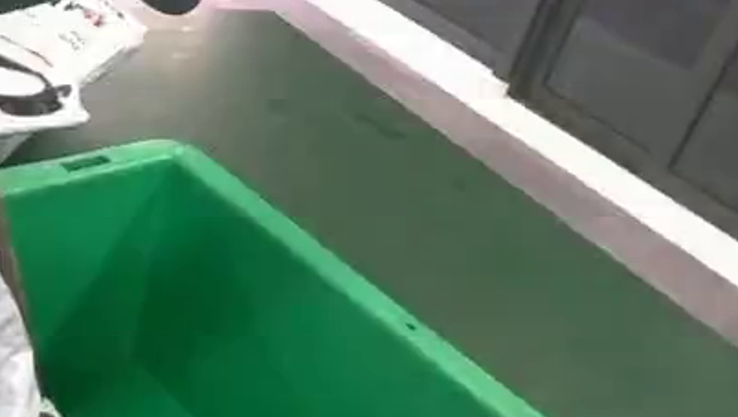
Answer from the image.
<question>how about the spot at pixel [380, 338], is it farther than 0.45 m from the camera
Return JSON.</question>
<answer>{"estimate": false}</answer>
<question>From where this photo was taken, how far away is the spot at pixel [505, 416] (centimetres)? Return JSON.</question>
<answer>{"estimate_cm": 26}</answer>
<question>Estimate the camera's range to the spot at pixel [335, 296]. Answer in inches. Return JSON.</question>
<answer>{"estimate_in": 12}</answer>
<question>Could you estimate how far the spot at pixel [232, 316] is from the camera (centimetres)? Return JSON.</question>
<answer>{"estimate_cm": 33}</answer>
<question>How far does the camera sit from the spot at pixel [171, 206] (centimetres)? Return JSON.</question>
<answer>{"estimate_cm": 33}</answer>
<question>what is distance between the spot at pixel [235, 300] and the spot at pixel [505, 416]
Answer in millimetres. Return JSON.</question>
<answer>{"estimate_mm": 119}</answer>
